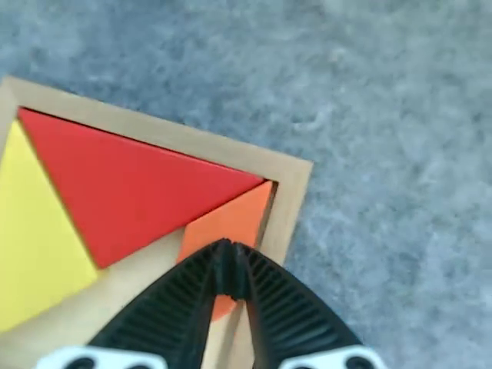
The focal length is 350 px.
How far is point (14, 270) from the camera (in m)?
0.127
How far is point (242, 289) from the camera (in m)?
0.108
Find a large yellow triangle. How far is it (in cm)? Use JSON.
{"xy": [47, 265], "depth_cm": 12.6}
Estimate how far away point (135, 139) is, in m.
0.124
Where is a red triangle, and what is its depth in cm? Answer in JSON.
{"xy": [128, 191], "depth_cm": 12.3}
